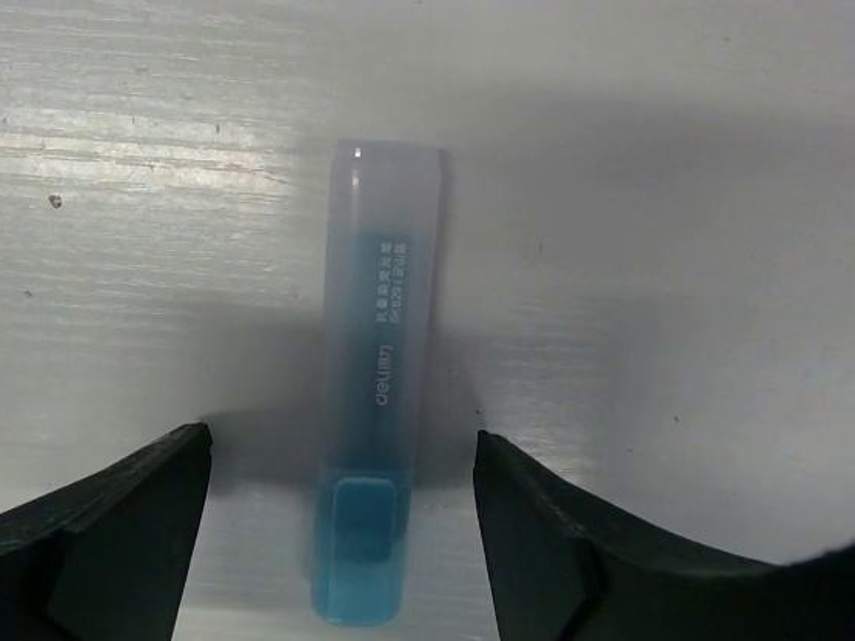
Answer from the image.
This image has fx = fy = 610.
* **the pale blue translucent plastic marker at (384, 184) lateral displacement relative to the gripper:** right 1cm
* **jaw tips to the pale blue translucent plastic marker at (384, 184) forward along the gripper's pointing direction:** 4cm
